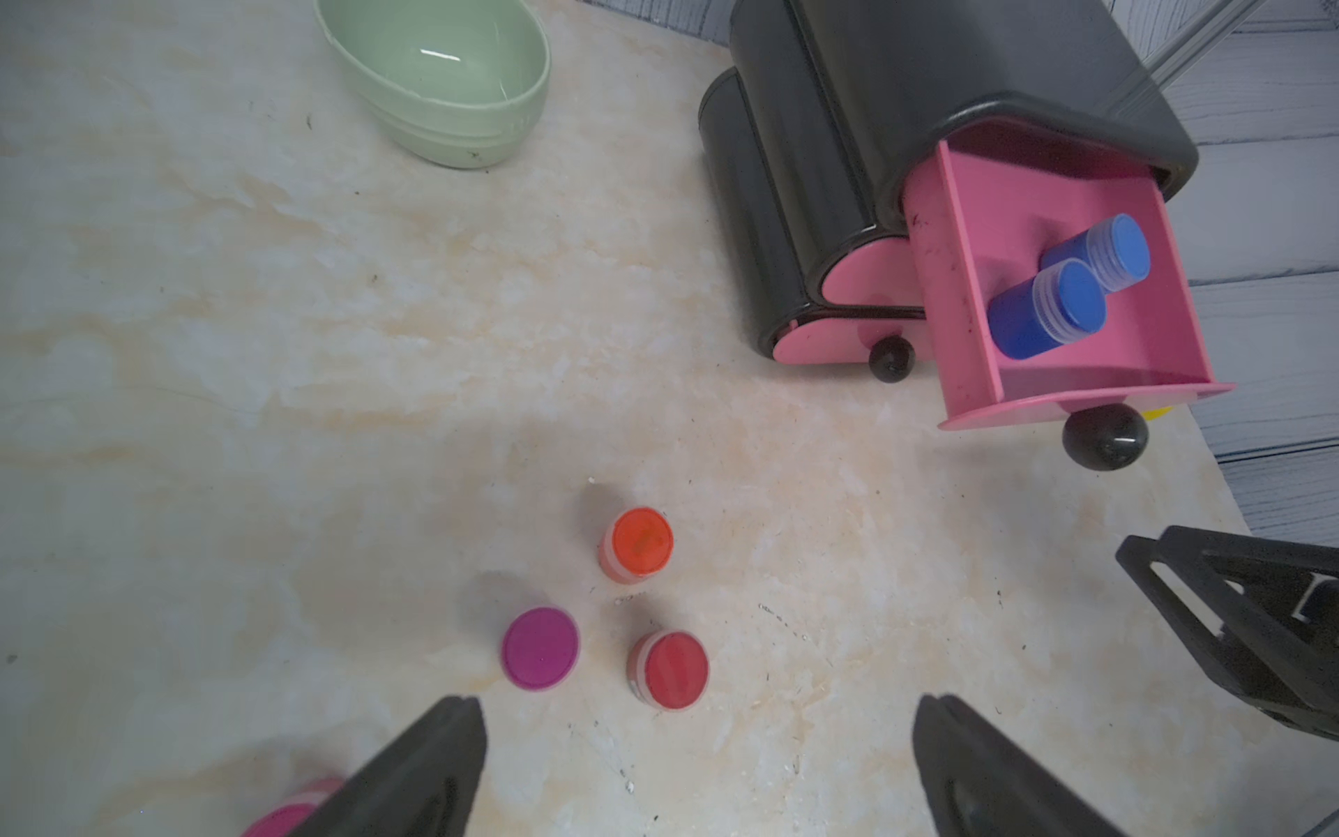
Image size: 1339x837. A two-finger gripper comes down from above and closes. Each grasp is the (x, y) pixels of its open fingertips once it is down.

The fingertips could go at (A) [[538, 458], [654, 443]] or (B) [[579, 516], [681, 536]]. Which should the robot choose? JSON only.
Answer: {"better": "B", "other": "misses"}

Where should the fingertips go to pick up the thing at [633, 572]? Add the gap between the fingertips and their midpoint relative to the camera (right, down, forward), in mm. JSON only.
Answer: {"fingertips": [[603, 502], [654, 598]], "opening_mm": 53, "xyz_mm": [-28, 53, 242]}

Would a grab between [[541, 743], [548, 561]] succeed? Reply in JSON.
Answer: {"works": true}

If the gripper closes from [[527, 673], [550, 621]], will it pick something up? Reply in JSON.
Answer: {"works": false, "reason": "too_narrow"}

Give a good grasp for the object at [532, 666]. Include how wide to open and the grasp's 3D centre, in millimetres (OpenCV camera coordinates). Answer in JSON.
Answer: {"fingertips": [[511, 714], [563, 587]], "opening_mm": 53, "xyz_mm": [-66, 89, 214]}

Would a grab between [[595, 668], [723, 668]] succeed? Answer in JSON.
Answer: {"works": true}

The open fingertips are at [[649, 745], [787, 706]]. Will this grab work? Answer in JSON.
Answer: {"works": false, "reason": "slips"}

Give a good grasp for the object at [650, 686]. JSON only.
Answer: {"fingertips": [[651, 732], [672, 607]]}

